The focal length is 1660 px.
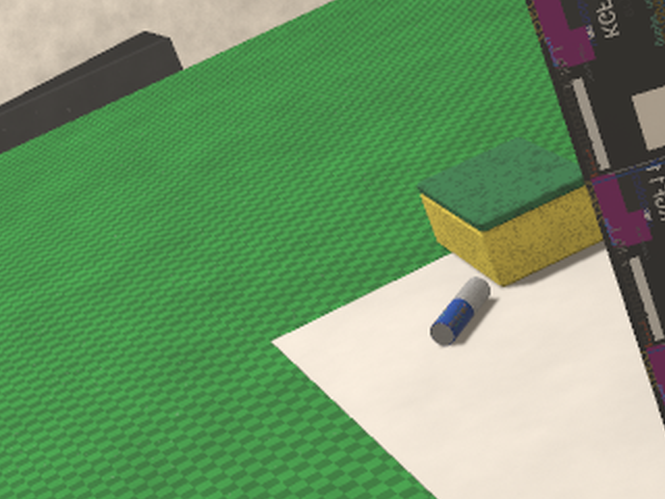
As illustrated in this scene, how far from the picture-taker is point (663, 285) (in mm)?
632

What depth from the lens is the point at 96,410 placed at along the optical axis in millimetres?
955

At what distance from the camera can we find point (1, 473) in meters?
0.92

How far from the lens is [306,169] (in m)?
1.24

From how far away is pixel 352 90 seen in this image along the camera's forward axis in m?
1.40

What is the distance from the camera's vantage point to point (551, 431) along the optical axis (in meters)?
0.73
